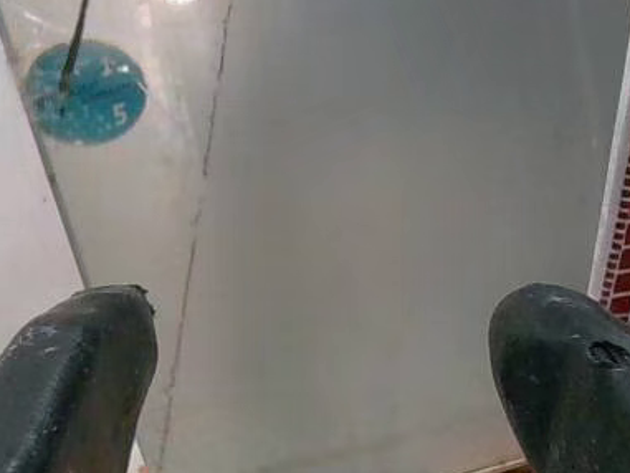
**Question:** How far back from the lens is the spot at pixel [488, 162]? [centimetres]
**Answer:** 54.7 cm

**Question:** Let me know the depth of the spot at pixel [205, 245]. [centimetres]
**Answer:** 51.3 cm

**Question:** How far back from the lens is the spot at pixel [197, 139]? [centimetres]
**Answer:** 47.2 cm

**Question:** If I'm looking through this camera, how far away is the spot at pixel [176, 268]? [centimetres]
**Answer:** 51.6 cm

